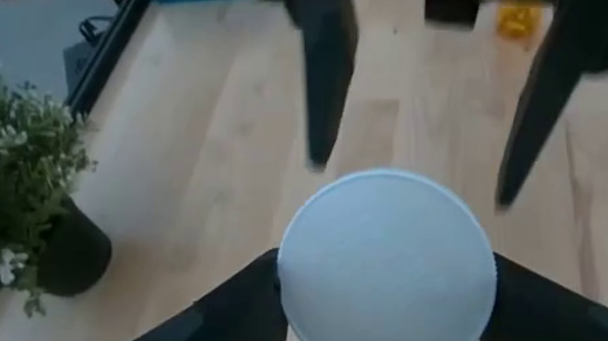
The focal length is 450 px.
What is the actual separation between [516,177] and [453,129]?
260mm

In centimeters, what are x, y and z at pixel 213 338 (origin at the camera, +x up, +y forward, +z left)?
(-2.4, 6.4, 1.3)

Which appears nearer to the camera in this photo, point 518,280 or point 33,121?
point 518,280

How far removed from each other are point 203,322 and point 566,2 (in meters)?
0.129

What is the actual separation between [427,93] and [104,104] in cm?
35.7

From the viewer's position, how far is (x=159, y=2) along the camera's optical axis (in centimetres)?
60.5

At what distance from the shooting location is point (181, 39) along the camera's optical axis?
21.75 inches

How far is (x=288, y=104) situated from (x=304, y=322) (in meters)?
0.367

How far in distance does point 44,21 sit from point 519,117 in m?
2.739

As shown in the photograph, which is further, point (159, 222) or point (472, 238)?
point (159, 222)

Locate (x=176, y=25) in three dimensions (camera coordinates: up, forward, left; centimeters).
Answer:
(17.8, 56.9, 15.5)

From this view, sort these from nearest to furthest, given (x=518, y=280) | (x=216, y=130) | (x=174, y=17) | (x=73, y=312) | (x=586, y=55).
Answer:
(x=518, y=280), (x=586, y=55), (x=73, y=312), (x=216, y=130), (x=174, y=17)

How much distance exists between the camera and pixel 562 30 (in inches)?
4.97

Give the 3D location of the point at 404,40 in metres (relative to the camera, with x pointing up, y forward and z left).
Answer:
(0.133, 0.452, -0.103)

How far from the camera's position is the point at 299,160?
0.405 m

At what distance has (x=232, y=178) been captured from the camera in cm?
41.5

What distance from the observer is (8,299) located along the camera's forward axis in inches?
16.14

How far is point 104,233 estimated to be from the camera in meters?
0.421

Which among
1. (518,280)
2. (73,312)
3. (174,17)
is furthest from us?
(174,17)

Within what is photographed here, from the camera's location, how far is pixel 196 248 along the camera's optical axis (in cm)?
38.4

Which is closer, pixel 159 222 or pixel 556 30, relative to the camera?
pixel 556 30

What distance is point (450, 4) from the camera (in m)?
0.164
